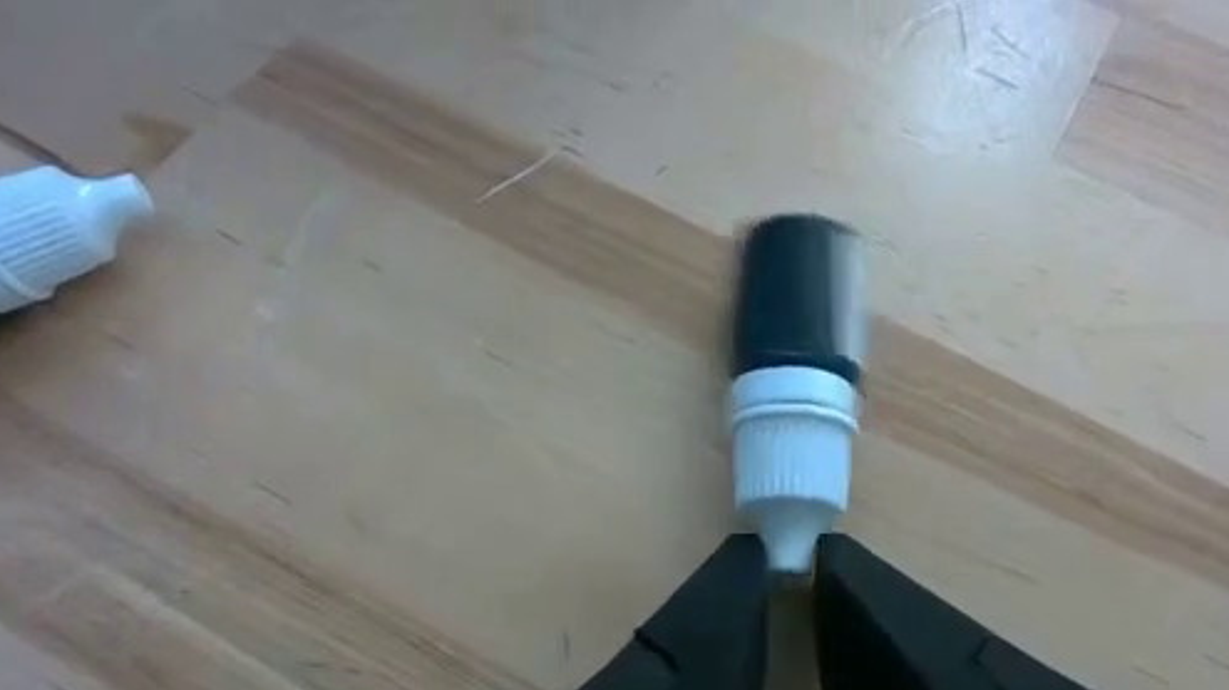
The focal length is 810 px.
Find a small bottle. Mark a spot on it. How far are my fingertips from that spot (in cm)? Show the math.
Where the fingertips would meet: at (806, 580), depth ≈ 10.9 cm
Small bottle: at (33, 222), depth ≈ 10.7 cm
Ahead = object depth - fingertip depth = 10.7 - 10.9 = -0.2 cm
Right of the fingertips ≈ -10.3 cm
Down from the fingertips ≈ -4.8 cm
Distance = √(ahead² + right² + down²) = √((-0.2)² + (-10.3)² + (-4.8)²) = 11.4 cm
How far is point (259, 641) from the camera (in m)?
0.102
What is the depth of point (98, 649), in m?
0.101
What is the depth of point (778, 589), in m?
0.107
